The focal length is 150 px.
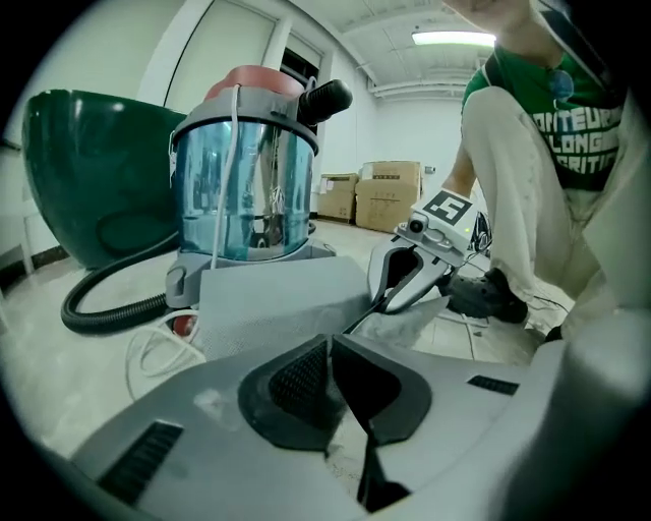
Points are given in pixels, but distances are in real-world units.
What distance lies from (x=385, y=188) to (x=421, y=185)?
33.0 cm

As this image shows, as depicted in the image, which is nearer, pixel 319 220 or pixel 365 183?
pixel 365 183

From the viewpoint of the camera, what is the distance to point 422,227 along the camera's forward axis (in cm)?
17.8

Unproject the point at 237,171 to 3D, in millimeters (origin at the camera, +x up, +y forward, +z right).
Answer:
(129, 182, -129)

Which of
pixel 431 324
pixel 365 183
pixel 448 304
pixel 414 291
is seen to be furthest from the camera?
pixel 365 183

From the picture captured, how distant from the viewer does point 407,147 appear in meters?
2.205

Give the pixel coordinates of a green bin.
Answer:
[92, 174]

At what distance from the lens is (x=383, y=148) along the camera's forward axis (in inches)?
95.58

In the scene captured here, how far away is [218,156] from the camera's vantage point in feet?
0.546

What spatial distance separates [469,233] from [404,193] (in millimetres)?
1267

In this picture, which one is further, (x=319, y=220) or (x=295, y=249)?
(x=319, y=220)

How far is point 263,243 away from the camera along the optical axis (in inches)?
9.66

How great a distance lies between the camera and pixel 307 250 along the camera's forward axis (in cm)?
31.6

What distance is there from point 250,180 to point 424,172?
303.8 cm

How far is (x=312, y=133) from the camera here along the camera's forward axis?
0.234m

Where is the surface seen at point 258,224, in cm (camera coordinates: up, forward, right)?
(6.0, 23.0, -11.1)

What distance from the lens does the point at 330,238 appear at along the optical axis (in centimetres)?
89.5

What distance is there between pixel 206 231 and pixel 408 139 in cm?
333.6
